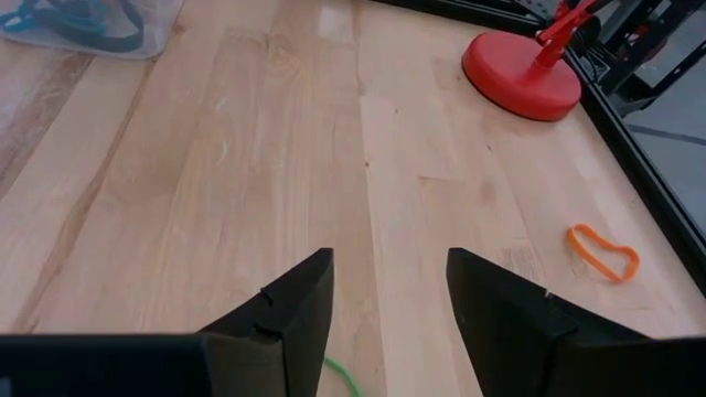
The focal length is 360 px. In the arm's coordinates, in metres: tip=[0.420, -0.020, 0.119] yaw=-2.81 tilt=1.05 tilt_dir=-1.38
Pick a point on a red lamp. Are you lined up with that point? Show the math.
Red lamp: at (515, 67)
Going straight down, the gripper lands at: (324, 365)
Gap right in the image ≈ 0.202 m
Gap up in the image ≈ 0.327 m
Image right, in the arm's axes = (cos(yaw), sin(yaw)) = (cos(-2.81), sin(-2.81)) = (-0.946, -0.326)
Image up, in the arm's axes = (-sin(yaw), cos(yaw)) = (0.326, -0.946)
Move = gap right × image right + gap up × image up = 0.202 × (-0.946, -0.326) + 0.327 × (0.326, -0.946) = (-0.084, -0.375) m
Target = tip + move = (0.420, -0.020) + (-0.084, -0.375) = (0.336, -0.395) m
Distance to move = √((-0.084)² + (-0.375)²) = 0.384 m
Lined up (within 0.02 m)? 0.384 ≥ 0.02, so no
